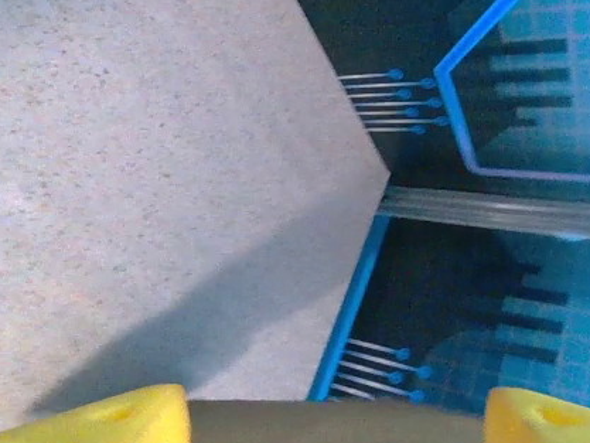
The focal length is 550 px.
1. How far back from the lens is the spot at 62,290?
About 0.447 m.
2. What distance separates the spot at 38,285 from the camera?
About 0.429 m.
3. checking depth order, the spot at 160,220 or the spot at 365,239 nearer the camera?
The spot at 160,220.
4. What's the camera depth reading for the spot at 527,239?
About 0.821 m.
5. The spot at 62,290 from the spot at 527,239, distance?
About 0.656 m.
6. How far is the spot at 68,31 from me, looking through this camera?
About 0.425 m.
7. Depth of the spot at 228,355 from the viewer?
About 0.623 m.
